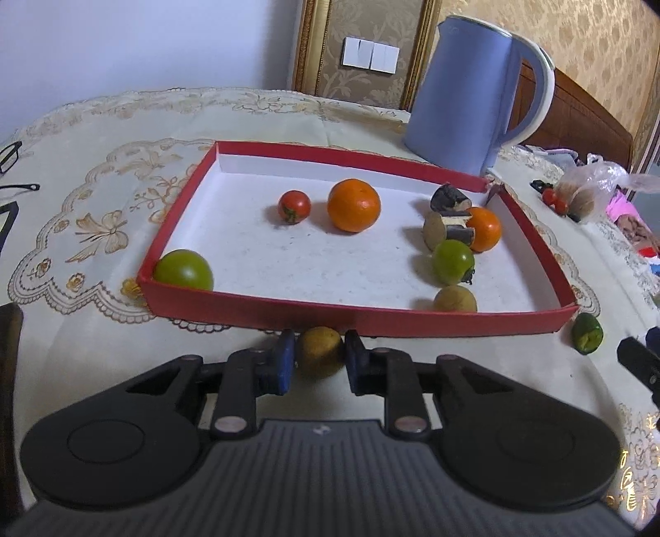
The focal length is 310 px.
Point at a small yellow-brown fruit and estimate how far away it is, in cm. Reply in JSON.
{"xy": [320, 351], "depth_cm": 13.5}
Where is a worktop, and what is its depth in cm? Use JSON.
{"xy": [102, 343], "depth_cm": 14.4}
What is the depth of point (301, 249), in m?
0.229
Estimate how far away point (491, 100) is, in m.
0.327
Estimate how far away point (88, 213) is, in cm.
22.3
